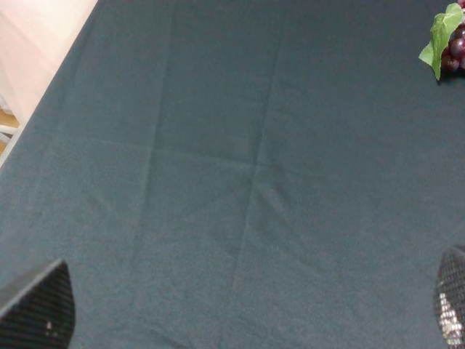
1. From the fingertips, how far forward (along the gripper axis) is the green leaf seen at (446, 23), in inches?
Something like 15.1 inches.
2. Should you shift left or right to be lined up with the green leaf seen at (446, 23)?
Right, judging by the image.
